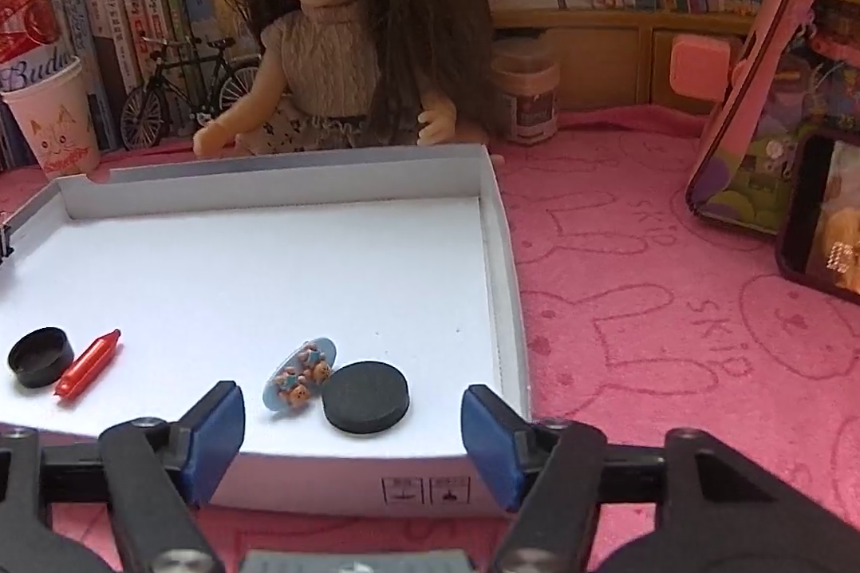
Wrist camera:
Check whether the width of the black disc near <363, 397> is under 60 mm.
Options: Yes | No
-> Yes
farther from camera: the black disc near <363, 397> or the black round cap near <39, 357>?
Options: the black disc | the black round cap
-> the black round cap
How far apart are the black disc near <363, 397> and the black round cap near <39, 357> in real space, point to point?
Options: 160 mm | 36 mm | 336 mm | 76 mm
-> 160 mm
